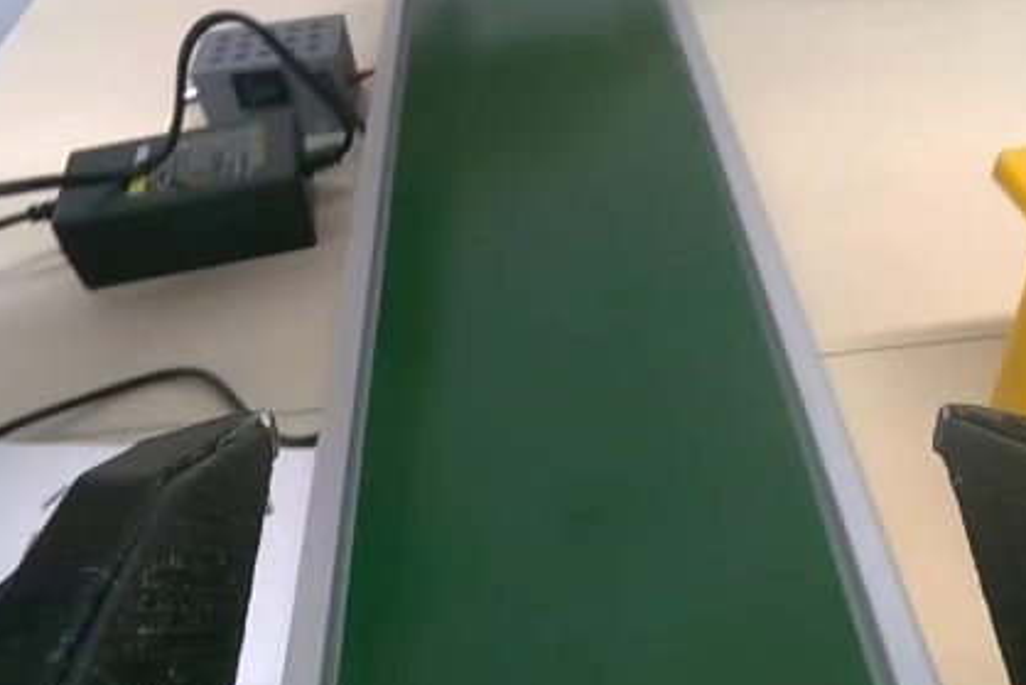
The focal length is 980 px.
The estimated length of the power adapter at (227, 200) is 9.1 cm.
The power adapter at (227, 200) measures 4.3 cm across.
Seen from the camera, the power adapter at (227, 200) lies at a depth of 34.6 cm.
